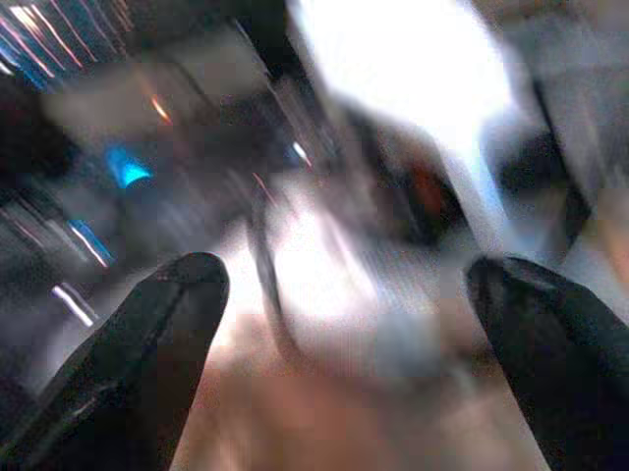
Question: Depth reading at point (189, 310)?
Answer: Point (189, 310) sits 8 cm from the camera.

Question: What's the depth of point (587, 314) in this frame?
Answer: Along the camera's viewing axis, point (587, 314) is 7 cm out.

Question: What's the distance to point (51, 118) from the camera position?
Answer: Point (51, 118) appears at a camera distance of 38 cm.

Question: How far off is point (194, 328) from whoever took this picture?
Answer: The picture puts point (194, 328) at a depth of 8 cm.

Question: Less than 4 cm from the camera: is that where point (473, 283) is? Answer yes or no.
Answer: no

